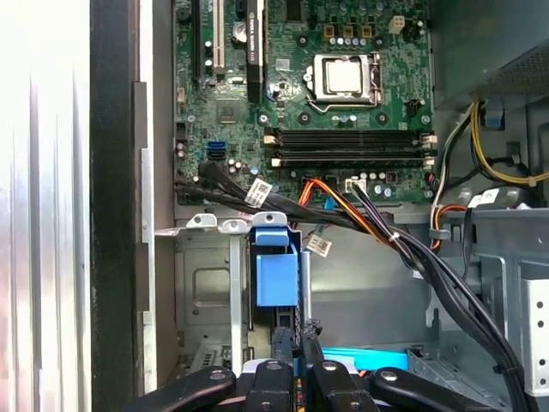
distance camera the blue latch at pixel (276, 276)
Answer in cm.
It's roughly 17.2cm from the lens.
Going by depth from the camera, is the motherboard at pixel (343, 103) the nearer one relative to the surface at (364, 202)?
no
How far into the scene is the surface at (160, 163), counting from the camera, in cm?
Around 25.2cm.
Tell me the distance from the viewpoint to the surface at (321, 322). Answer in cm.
Maybe 33.2cm.
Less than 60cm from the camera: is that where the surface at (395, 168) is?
yes
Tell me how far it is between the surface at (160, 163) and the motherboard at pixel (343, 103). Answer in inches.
The distance is about 7.0in.
